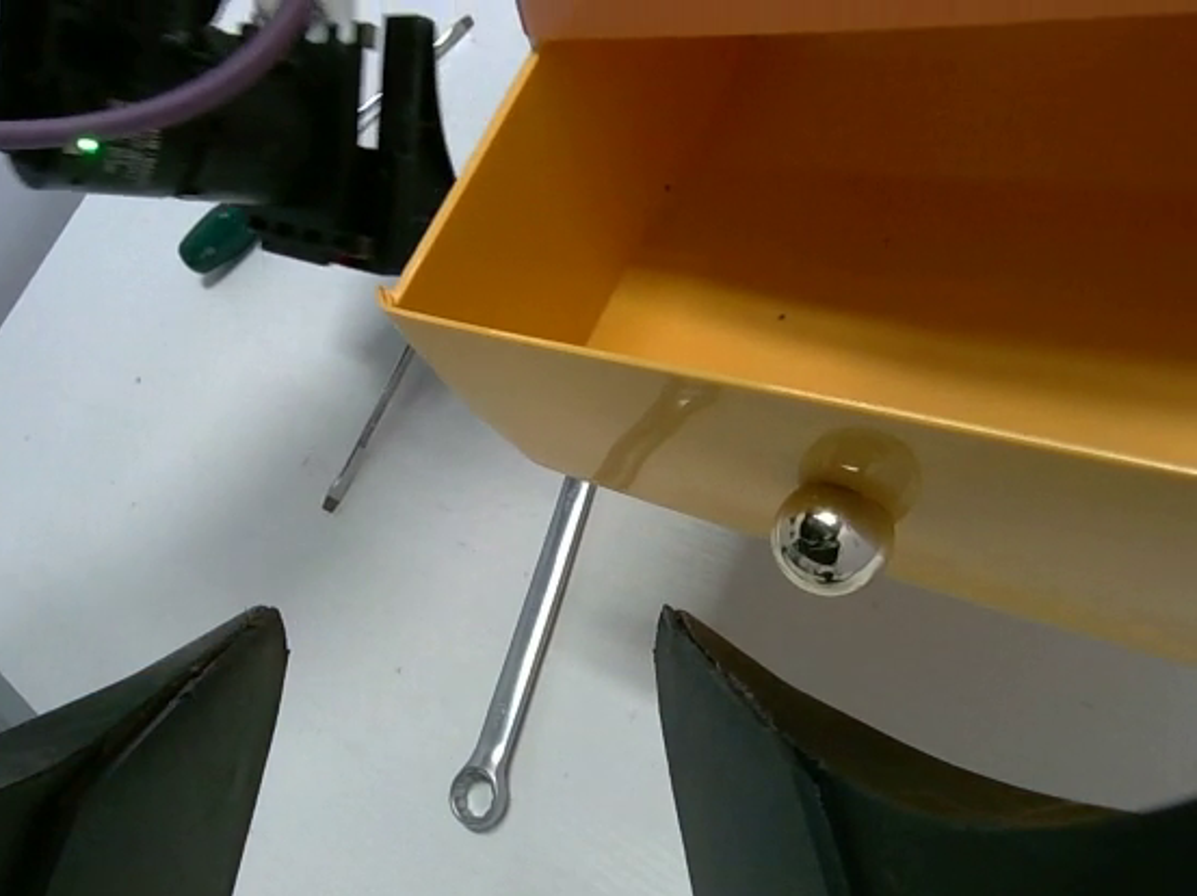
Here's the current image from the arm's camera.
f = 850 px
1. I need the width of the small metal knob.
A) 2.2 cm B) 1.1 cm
A) 2.2 cm
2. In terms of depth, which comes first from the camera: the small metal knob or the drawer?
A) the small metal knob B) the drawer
A) the small metal knob
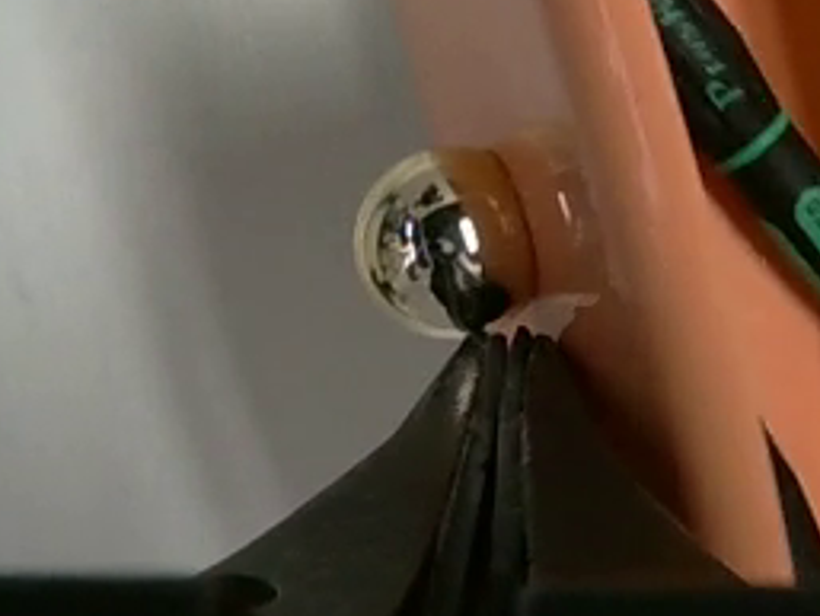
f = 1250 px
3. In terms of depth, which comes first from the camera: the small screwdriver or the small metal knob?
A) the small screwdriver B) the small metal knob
B) the small metal knob
